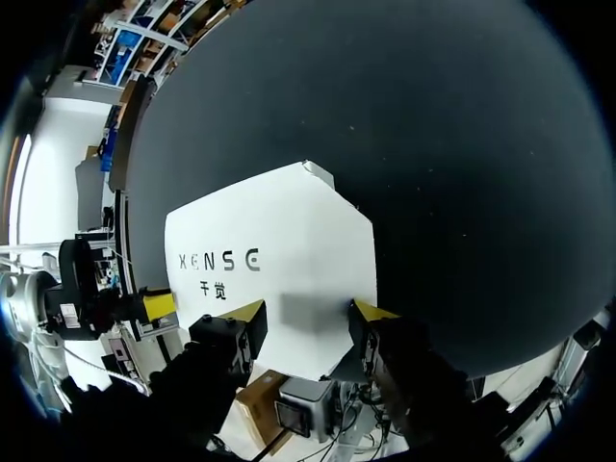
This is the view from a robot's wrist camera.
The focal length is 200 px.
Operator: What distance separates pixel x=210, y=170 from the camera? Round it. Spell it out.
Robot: twenty-two centimetres
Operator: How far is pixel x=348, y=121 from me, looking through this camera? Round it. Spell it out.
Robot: fourteen centimetres
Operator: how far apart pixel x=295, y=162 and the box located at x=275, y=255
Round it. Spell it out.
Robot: eight centimetres
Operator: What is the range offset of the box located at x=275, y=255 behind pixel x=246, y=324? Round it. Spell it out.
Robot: four centimetres
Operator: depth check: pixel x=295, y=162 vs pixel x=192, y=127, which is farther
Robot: pixel x=192, y=127
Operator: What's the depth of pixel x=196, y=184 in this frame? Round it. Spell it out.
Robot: twenty-four centimetres
